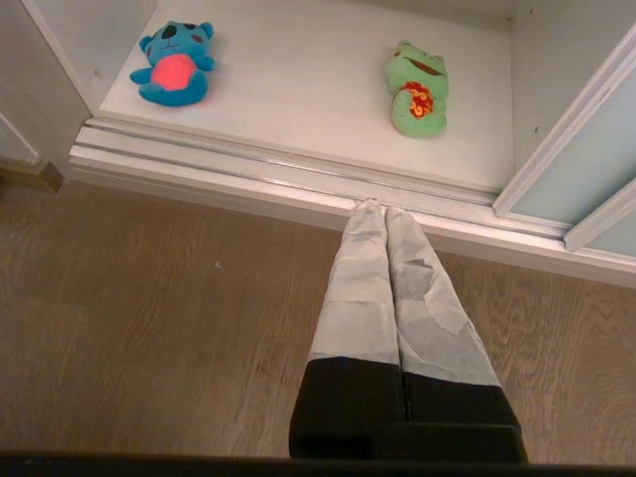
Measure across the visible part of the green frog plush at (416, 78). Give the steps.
Actual span ≈ 17.0 cm
Endpoints: (413, 46), (424, 136)
Apparent span = sqrt((424 - 413)^2 + (136 - 46)^2) = 91 px
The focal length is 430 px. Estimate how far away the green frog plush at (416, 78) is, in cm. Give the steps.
Depth = focal length * actual span / apparent span = 430 * 17.0 / 91 = 80.3 cm
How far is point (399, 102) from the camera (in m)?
0.75
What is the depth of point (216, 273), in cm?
74.2
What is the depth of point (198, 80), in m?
0.74
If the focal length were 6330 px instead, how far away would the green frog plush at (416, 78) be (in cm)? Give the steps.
Depth = focal length * actual span / apparent span = 6330 * 17.0 / 91 = 1182.5 cm
